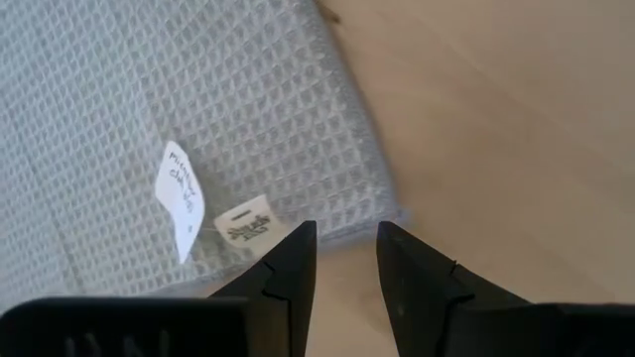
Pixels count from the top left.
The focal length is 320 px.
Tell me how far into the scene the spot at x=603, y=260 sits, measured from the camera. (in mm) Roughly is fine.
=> Approx. 105 millimetres.
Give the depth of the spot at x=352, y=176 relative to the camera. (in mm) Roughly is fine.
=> Approx. 129 millimetres.
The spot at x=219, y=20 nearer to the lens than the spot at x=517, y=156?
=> No.
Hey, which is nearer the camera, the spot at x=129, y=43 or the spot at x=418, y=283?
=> The spot at x=418, y=283.
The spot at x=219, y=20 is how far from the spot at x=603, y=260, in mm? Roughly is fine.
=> Approx. 172 millimetres.
